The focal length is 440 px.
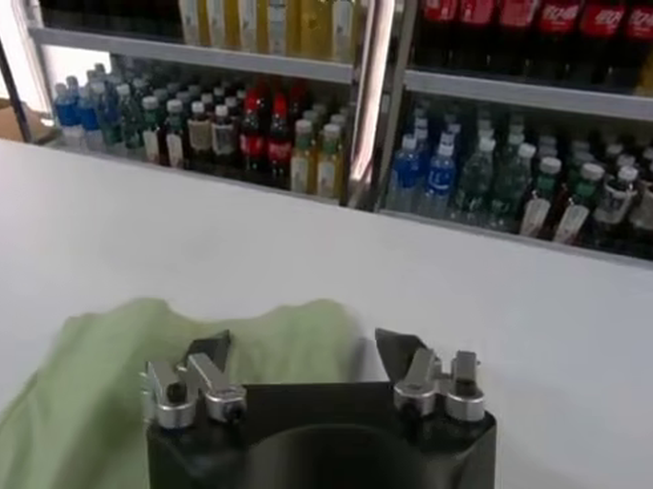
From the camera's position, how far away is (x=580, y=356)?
0.235m

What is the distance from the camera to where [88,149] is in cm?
125.5

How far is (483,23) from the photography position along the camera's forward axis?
34.18 inches

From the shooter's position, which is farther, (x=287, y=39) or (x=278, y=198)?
(x=287, y=39)

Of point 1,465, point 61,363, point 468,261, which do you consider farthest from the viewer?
point 468,261

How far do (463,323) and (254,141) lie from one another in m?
0.940

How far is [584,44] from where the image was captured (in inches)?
33.35

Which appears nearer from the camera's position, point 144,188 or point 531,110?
point 144,188

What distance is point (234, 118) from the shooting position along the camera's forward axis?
111.3 centimetres

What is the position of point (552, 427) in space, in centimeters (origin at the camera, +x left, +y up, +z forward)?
(-10.0, -8.1, 20.1)

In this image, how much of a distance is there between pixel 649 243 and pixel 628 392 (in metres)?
0.941

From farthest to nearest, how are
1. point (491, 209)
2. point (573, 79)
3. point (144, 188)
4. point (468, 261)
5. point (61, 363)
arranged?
1. point (491, 209)
2. point (573, 79)
3. point (144, 188)
4. point (468, 261)
5. point (61, 363)

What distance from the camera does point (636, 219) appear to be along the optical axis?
96.3cm

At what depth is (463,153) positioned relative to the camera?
104.3 centimetres

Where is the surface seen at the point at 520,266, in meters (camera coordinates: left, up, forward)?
(-0.124, -0.014, 0.293)

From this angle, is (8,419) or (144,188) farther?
(144,188)

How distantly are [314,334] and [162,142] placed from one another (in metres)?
1.114

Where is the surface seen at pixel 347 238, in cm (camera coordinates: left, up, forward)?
(-1.4, 0.4, 30.3)

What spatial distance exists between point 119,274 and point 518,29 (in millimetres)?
879

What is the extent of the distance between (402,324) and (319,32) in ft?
2.830

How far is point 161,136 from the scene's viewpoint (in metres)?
1.183

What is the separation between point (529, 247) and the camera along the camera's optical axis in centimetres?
31.0

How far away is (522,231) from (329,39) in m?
0.609
